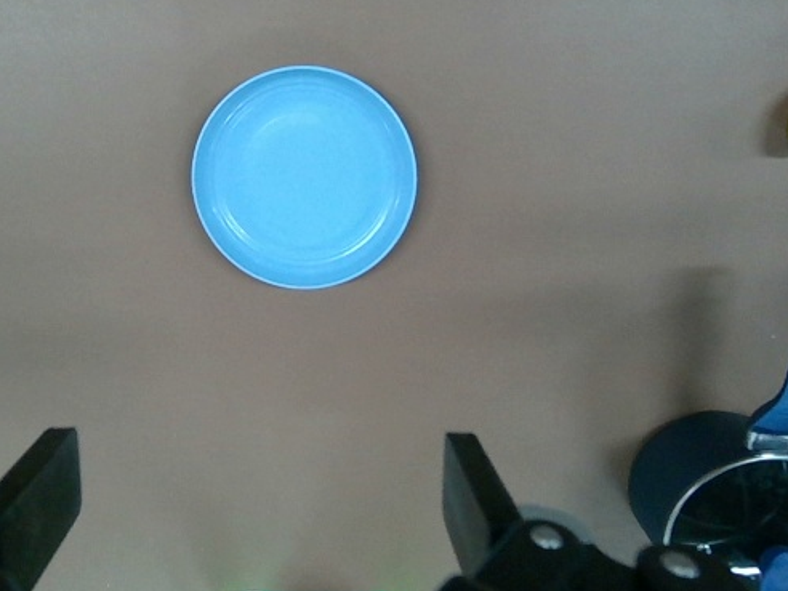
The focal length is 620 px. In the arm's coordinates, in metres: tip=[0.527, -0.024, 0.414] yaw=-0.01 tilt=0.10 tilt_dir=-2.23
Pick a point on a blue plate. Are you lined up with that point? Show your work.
Blue plate: pixel (306, 170)
Where the gripper would land: (319, 198)
Offset right in the picture: about -0.010 m
Offset up in the picture: about 0.026 m
Picture right, in the arm's axes = (cos(yaw), sin(yaw)) = (cos(-0.01), sin(-0.01)) = (1.000, -0.010)
Picture up, in the arm's axes = (-sin(yaw), cos(yaw)) = (0.010, 1.000)
Move = offset right * picture right + offset up * picture up = -0.010 * (1.000, -0.010) + 0.026 * (0.010, 1.000) = (-0.010, 0.026) m
Target = tip + move = (0.527, -0.024) + (-0.010, 0.026) = (0.517, 0.002) m
Distance to move = sqrt((-0.010)^2 + 0.026^2) = 0.028 m
Lined up (within 0.02 m)? 0.028 >= 0.02, so no
